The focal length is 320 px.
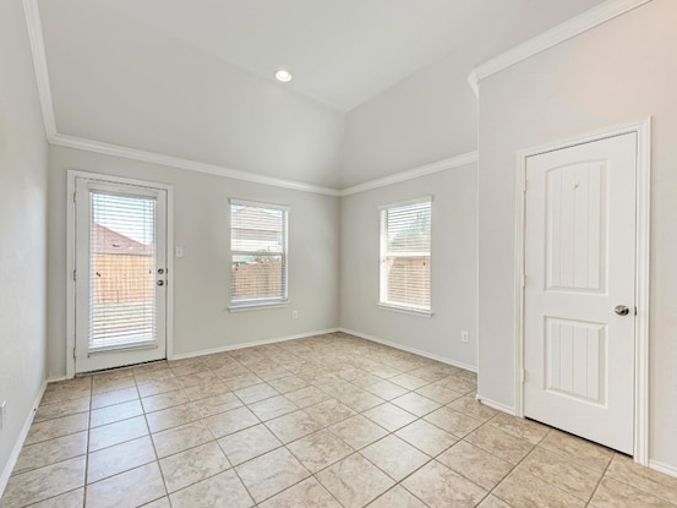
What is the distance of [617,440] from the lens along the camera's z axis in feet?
6.77

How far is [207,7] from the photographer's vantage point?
2.49 m

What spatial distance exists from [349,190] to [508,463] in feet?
13.8

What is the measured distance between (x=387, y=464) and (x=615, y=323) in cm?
173

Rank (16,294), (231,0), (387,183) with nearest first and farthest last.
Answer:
(16,294), (231,0), (387,183)

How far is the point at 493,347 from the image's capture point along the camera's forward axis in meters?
2.69

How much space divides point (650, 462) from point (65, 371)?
4.88 metres

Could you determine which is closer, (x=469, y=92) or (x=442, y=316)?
(x=469, y=92)

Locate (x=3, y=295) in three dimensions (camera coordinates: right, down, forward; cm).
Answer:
(-187, 23, 173)

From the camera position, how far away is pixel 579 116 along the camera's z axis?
2236 millimetres

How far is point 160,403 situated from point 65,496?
3.56 ft

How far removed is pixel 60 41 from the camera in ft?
8.40

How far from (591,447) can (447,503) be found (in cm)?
124

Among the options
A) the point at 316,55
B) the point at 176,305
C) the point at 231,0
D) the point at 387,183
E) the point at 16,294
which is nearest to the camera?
the point at 16,294

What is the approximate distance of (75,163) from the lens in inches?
130

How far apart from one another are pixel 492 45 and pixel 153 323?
4470 millimetres

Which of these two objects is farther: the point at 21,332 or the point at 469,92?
the point at 469,92

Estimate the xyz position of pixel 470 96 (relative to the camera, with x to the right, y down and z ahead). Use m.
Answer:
(1.29, -1.54, 3.12)

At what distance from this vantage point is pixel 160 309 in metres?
3.78

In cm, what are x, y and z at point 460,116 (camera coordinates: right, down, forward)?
(128, -143, 332)

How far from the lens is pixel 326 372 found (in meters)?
3.49

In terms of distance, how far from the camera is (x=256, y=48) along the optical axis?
2.93 metres
